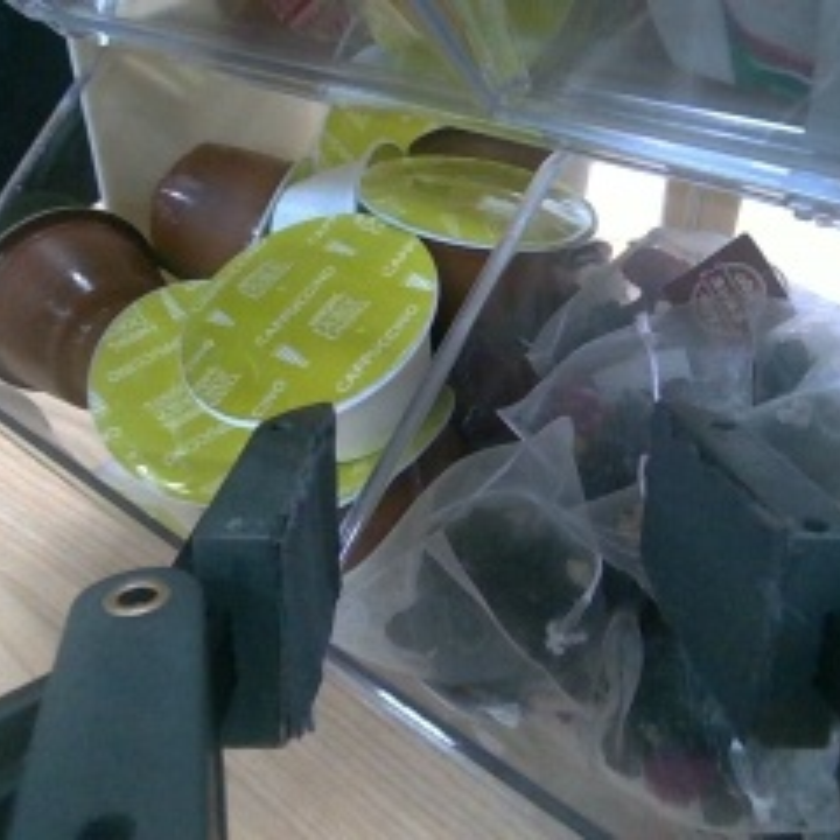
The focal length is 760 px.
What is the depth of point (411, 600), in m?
0.127
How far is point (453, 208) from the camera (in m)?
0.156
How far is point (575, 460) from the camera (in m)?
0.126
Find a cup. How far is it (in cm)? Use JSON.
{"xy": [61, 271], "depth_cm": 18.3}
